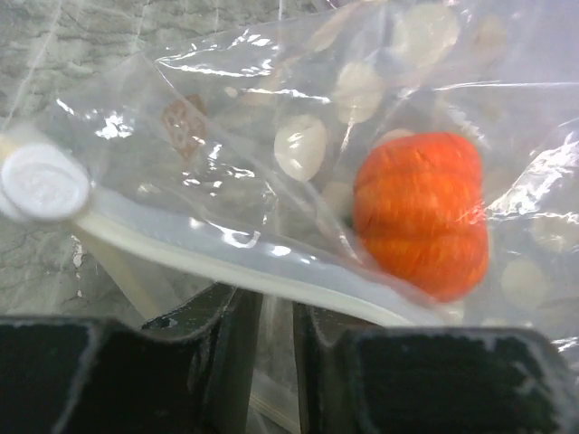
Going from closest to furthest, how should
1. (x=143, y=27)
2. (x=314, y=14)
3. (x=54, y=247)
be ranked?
1. (x=54, y=247)
2. (x=143, y=27)
3. (x=314, y=14)

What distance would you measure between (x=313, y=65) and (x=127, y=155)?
12.8cm

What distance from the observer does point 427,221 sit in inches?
5.33

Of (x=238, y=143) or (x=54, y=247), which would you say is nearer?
(x=54, y=247)

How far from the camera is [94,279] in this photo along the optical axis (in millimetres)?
115

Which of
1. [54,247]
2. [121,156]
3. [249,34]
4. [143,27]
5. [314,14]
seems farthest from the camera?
[314,14]

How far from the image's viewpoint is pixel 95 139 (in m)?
0.132

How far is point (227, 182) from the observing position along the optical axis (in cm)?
16.1

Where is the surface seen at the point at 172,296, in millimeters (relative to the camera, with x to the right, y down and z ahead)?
(-42, 28, 128)

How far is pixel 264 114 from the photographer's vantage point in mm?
183

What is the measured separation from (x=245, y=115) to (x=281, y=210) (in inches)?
2.00

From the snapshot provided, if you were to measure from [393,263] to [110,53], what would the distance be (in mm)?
144

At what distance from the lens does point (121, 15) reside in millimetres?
154

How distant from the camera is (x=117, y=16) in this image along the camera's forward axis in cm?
15.2

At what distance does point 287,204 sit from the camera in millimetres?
171

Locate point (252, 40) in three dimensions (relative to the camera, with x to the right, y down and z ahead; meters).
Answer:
(-0.020, -0.101, 0.198)

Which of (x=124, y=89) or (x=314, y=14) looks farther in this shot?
(x=314, y=14)

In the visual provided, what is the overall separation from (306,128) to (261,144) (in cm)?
3.1

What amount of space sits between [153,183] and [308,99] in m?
0.104

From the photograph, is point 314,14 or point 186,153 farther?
point 314,14

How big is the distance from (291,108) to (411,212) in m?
0.094

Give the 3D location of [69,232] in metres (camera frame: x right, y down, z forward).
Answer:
(-0.073, 0.004, 0.117)

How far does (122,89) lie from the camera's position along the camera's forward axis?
0.471 ft
